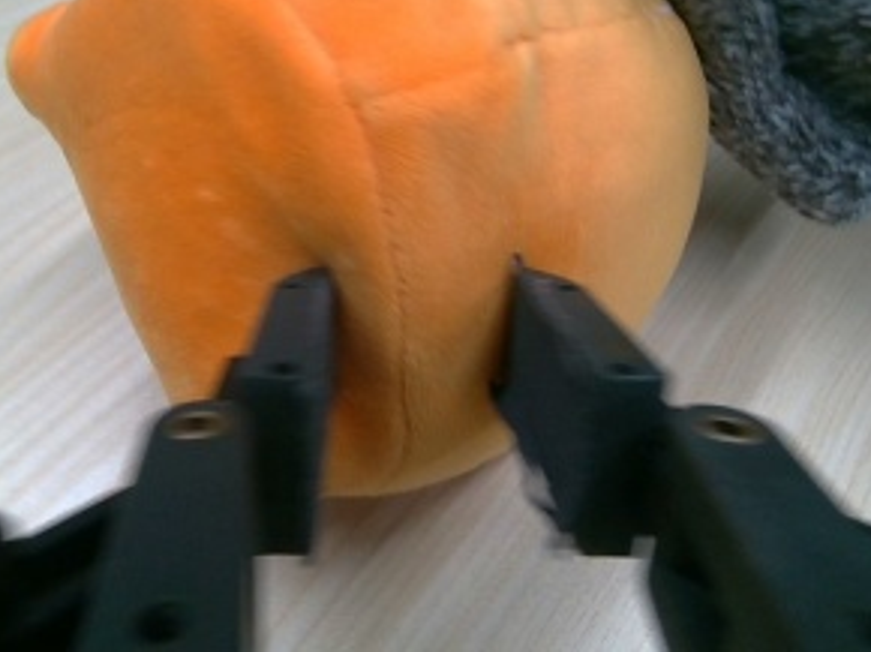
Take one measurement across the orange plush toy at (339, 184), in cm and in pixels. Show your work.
Real span ~ 12.0 cm
Endpoints: (121, 294), (674, 17)
Span in pixels = sqrt((674 - 121)**2 + (294 - 17)**2) = 618 px
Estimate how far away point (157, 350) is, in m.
0.12
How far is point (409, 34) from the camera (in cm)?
10.3
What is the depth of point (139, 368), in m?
0.18
